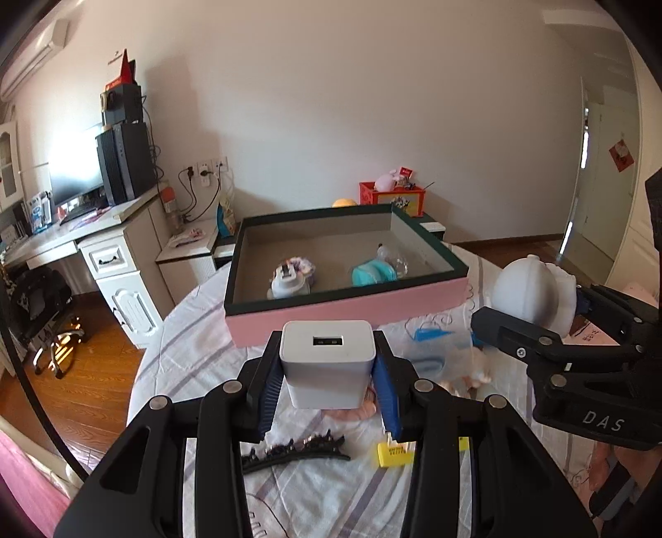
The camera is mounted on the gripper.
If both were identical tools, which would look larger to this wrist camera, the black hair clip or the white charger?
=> the white charger
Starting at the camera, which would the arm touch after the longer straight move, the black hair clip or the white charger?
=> the black hair clip
